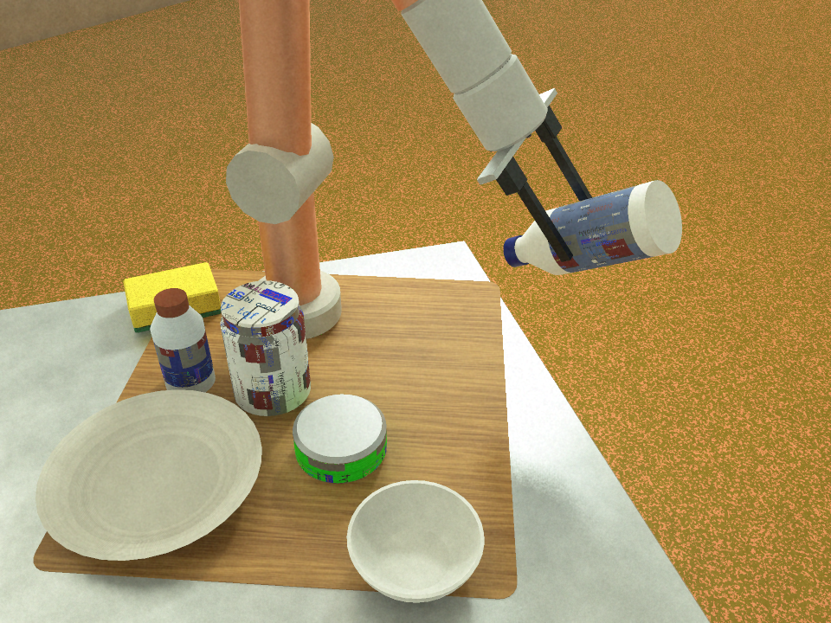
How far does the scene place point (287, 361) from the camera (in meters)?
0.667

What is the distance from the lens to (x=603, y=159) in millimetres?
2515

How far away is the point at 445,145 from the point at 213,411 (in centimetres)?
204.3

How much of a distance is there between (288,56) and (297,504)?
1.276 ft

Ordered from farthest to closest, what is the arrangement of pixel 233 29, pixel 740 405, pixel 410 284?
pixel 233 29 → pixel 740 405 → pixel 410 284

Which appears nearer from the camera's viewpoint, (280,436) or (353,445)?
(353,445)

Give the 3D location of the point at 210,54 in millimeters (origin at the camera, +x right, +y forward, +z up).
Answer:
(-946, 3323, 1190)

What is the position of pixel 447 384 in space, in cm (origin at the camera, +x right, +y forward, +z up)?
(3.4, 74.5, -7.6)

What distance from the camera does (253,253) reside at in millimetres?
2018

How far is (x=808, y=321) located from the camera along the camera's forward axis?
180.9 cm

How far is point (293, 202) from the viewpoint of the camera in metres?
0.687

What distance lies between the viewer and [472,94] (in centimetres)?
57.5

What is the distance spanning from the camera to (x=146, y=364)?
76.2 cm

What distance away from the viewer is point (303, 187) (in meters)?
0.685

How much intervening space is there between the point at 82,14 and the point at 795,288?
3.436 meters

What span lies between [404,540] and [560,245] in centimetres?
28.5

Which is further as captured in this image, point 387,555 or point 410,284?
point 410,284
